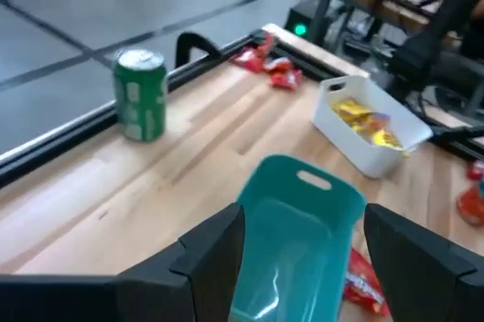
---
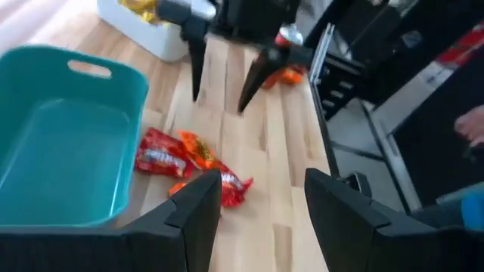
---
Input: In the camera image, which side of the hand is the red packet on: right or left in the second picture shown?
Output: Left.
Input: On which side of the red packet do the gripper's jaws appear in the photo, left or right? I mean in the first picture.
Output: Left.
